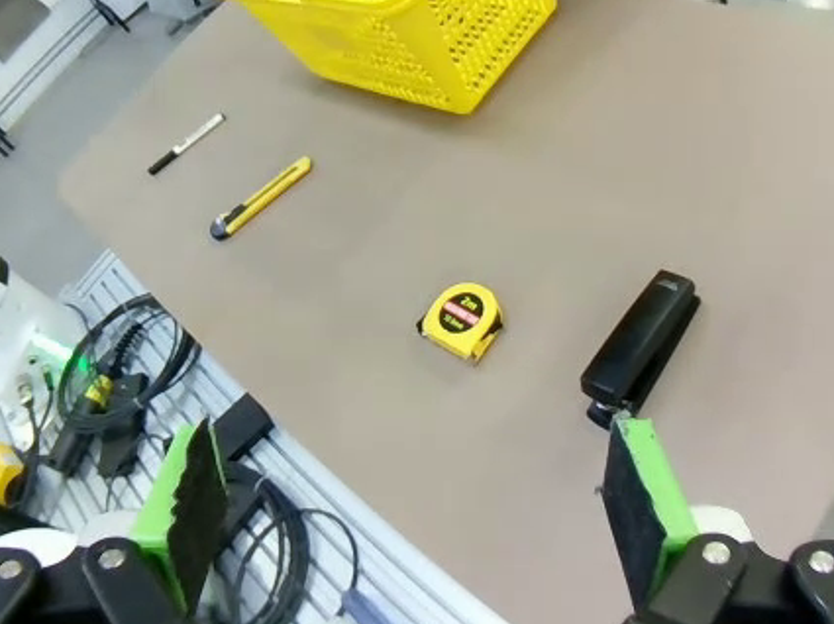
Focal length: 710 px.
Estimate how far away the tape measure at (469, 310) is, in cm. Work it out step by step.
Real size ≈ 6.0 cm
Opposite edges: (445, 347), (485, 287)
Size in pixels = √((485 - 445)² + (347 - 287)²) = 72 px
Distance = focal length × real size / size in pixels = 710 × 6.0 / 72 = 59.2 cm
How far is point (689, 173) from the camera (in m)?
0.58
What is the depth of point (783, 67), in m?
0.59
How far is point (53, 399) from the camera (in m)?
0.96
